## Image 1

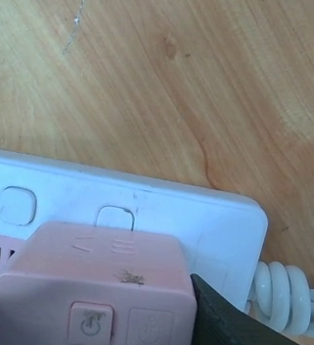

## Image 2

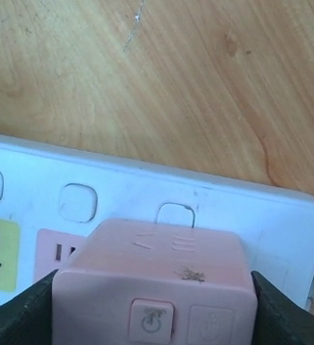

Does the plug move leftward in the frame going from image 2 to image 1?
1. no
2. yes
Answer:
2.
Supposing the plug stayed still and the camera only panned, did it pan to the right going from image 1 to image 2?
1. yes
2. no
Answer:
2.
